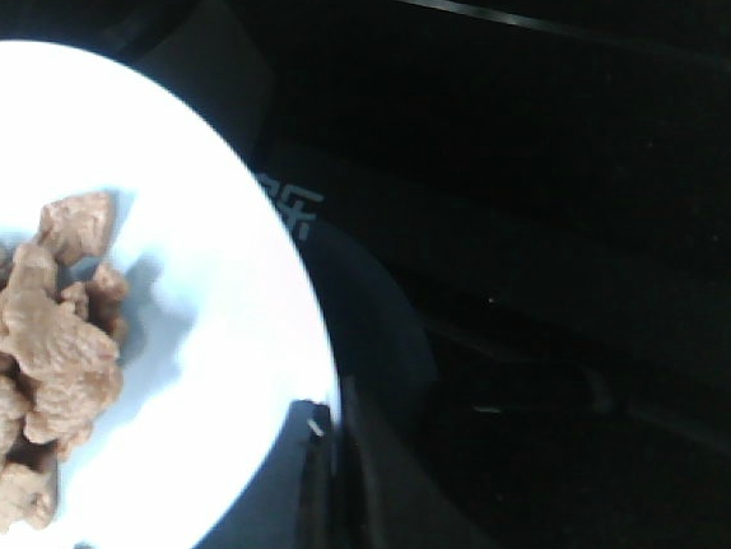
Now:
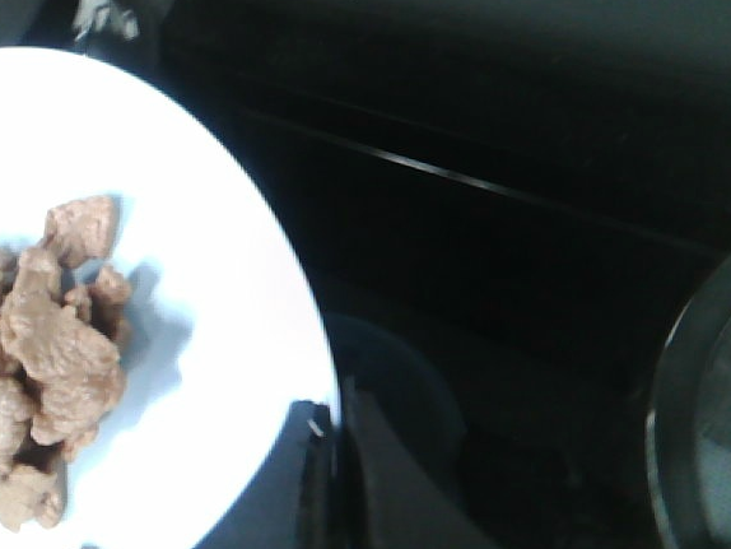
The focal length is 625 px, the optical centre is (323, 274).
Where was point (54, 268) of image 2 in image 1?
moved
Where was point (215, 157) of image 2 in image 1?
moved
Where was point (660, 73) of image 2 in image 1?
out of view
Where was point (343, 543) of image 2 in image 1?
on the gripper
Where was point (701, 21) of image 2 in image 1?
out of view
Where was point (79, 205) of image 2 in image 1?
moved
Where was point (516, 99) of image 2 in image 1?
out of view
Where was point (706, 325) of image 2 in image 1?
out of view
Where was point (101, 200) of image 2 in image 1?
moved
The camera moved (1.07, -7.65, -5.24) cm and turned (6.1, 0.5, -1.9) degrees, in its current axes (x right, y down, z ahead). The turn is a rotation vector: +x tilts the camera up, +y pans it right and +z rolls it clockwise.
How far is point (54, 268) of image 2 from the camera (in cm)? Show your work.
Match in image 1: it moved, so can't triangulate
Depth by eye ≈ 14.1 cm
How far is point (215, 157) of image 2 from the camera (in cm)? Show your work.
Match in image 1: it moved, so can't triangulate
Depth by eye ≈ 12.1 cm
